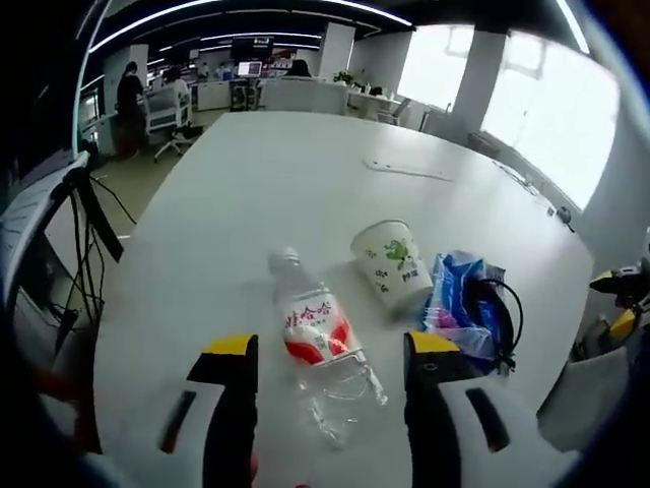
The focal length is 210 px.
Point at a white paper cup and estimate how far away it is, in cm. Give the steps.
Location: (384, 249)
Edges: (368, 280), (419, 256)
Size in pixels = sqrt((419 - 368)^2 + (280 - 256)^2) = 56 px
Actual size: about 5.5 cm
Distance = focal length * actual size / size in pixels = 210 * 5.5 / 56 = 20.6 cm
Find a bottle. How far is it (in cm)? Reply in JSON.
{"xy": [323, 346], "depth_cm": 12.5}
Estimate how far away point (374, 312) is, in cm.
20.9
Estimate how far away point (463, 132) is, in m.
1.68
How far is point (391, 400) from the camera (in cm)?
14.4
